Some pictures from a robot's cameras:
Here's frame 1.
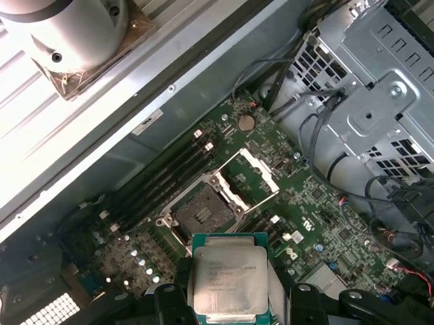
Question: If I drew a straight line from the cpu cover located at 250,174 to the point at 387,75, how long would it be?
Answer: About 174 millimetres, straight-line.

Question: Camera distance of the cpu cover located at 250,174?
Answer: The cpu cover located at 250,174 sits about 332 millimetres away.

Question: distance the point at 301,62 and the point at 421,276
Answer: Best guess: 271 millimetres.

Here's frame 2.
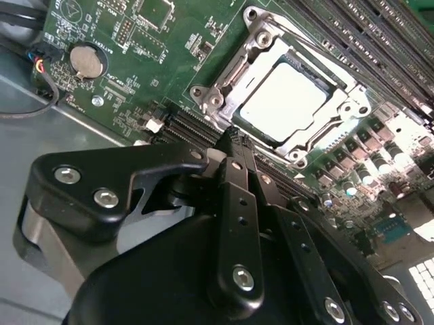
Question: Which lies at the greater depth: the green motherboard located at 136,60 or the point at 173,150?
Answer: The green motherboard located at 136,60 sits farther back.

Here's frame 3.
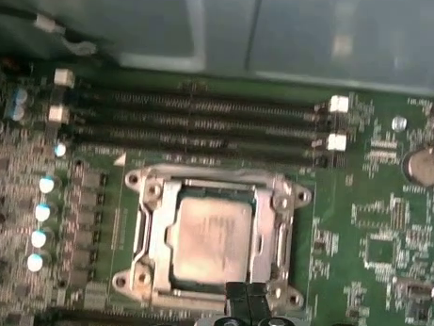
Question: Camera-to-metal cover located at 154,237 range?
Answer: Its depth is about 200 millimetres.

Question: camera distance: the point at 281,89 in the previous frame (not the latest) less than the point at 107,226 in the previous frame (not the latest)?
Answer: nope

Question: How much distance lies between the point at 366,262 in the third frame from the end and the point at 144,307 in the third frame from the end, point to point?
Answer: roughly 308 millimetres

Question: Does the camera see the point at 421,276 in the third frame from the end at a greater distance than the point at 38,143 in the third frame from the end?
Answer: nope

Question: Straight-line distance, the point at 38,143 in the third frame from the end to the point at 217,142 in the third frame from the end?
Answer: Looks like 248 millimetres.

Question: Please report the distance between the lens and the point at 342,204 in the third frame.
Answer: Estimated at 206 millimetres.

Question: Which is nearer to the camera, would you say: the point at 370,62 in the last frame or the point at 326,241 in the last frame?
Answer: Should be the point at 370,62 in the last frame.

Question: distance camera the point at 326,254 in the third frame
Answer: Close to 204 millimetres.

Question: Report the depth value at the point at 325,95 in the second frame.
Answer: Close to 163 millimetres.

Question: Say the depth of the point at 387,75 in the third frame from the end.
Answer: The point at 387,75 in the third frame from the end sits about 254 millimetres away.

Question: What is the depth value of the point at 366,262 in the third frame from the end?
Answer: I'd estimate 322 millimetres.

